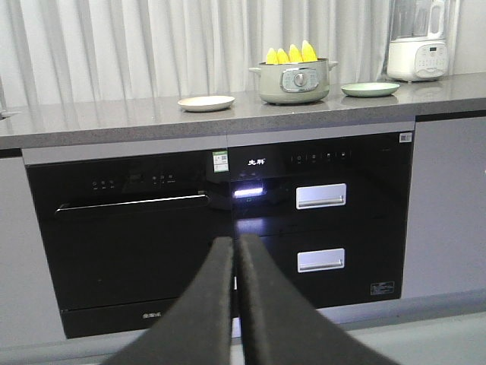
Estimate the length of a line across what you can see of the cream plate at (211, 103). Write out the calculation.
True span ≈ 17.8 cm
Edges: (179, 106), (233, 102)
Apparent span = √((233 - 179)² + (106 - 102)²) = 54 px
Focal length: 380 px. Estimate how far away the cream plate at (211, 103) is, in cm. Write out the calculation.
Distance = focal length · true span / apparent span = 380 · 17.8 / 54 = 125.3 cm
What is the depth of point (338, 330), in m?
0.069
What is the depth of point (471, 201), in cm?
126.7
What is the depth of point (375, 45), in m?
1.719
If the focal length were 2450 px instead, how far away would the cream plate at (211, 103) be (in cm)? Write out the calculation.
Distance = focal length · true span / apparent span = 2450 · 17.8 / 54 = 807.6 cm
